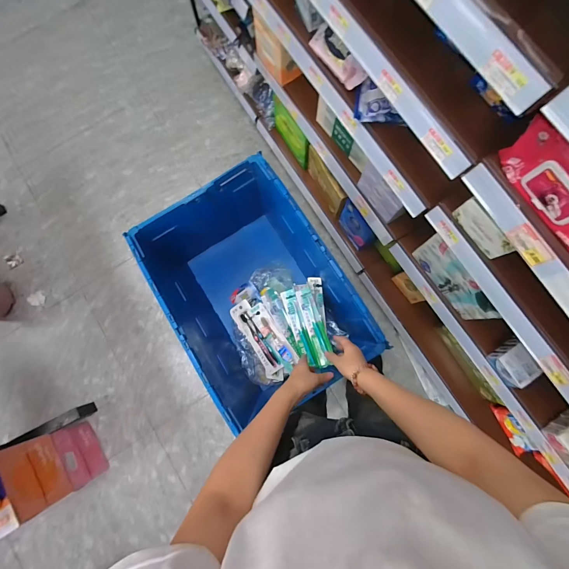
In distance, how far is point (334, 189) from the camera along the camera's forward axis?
3.868 feet

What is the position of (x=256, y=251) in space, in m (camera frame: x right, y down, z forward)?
(-0.097, -0.115, 1.039)

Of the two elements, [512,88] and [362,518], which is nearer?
[362,518]

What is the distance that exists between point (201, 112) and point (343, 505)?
1847mm

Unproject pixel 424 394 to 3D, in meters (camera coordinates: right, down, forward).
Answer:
(0.646, 0.508, 1.365)

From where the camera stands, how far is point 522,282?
631 mm

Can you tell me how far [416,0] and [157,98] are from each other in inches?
64.96

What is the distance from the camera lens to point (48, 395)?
4.813 ft

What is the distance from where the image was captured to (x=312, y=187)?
1.382m

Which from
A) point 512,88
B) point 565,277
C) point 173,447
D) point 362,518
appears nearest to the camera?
point 362,518

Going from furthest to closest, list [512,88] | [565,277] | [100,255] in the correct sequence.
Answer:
1. [100,255]
2. [565,277]
3. [512,88]

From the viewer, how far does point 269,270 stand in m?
1.005

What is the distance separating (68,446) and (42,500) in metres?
0.220

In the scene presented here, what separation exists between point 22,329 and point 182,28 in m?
1.876

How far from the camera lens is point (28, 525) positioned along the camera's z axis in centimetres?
131.6

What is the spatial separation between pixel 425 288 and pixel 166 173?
1397 millimetres

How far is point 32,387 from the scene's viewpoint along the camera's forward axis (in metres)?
1.456

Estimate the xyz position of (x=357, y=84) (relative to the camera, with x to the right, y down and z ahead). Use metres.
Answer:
(0.189, -0.518, 0.766)

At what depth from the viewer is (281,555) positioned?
0.210 m

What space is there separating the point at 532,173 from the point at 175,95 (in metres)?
1.780

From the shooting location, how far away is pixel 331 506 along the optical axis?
0.813 ft

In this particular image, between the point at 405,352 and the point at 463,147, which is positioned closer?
the point at 463,147

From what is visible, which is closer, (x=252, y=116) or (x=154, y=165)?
(x=252, y=116)
